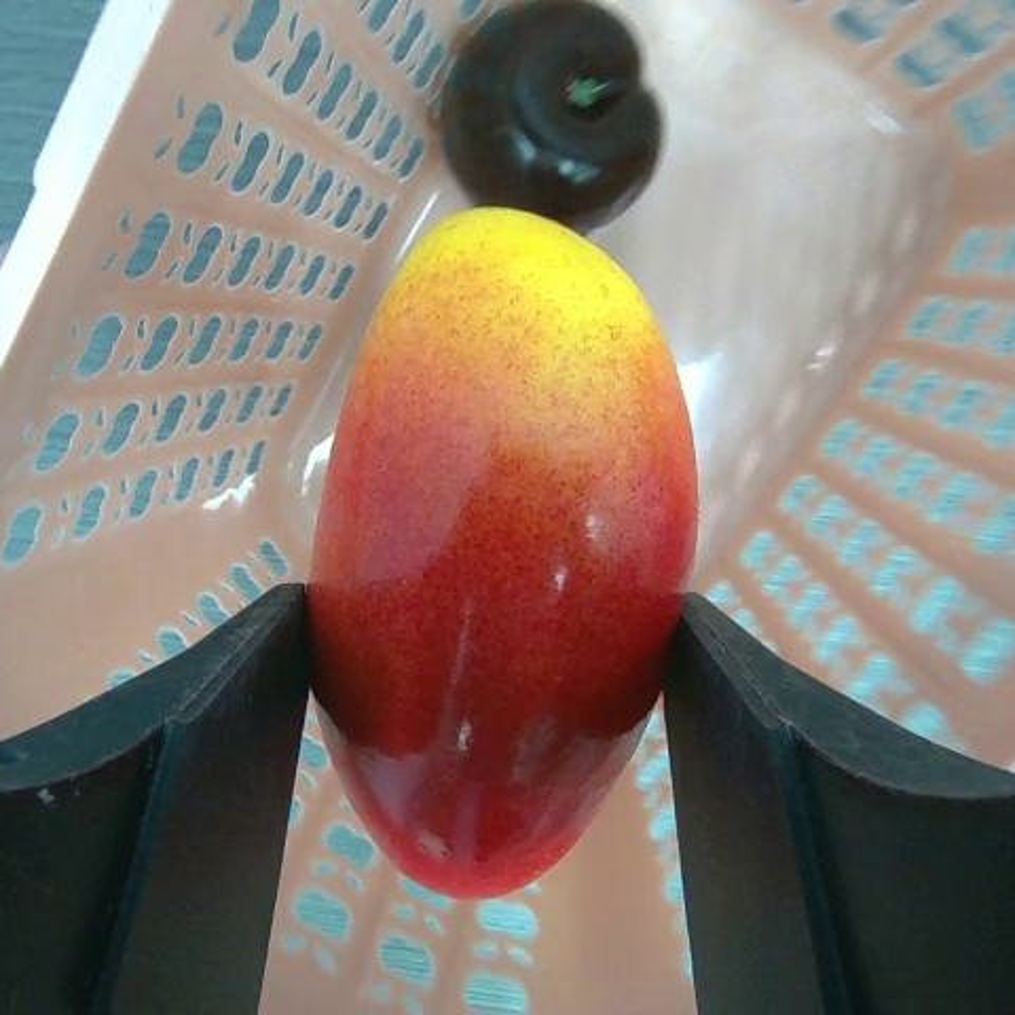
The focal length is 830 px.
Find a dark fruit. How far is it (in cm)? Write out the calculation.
Location: (555, 108)
Edges: (446, 79), (661, 136)
Apparent size = √((661 - 446)² + (136 - 79)²) = 222 px
True size ≈ 6.2 cm
Depth = focal length · true size / apparent size = 830 · 6.2 / 222 = 23.2 cm
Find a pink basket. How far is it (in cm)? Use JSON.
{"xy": [134, 318], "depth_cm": 16.7}
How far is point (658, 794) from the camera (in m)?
0.242
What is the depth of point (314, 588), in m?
0.134
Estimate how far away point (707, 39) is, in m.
0.267
